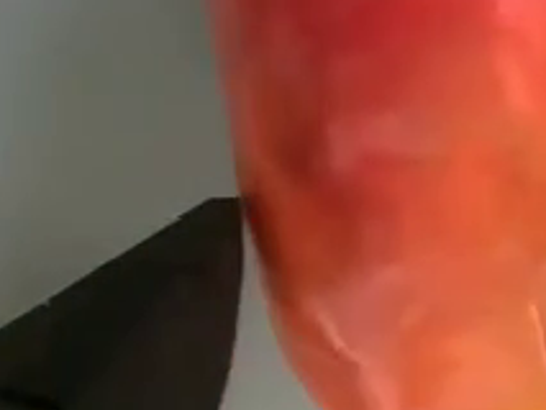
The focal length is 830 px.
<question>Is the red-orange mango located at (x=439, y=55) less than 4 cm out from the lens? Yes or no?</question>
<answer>no</answer>
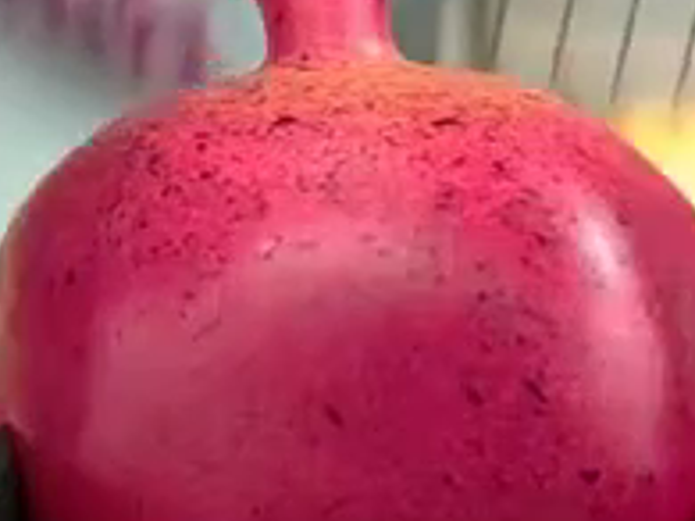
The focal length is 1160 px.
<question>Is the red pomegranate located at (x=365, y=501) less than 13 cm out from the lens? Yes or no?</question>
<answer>yes</answer>
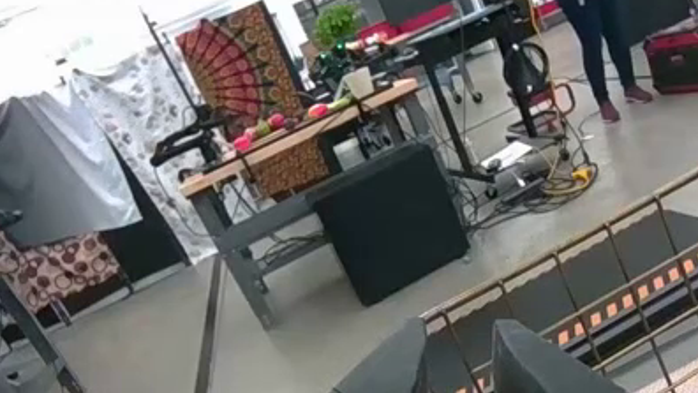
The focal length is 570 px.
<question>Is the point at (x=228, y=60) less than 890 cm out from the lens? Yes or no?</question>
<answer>yes</answer>
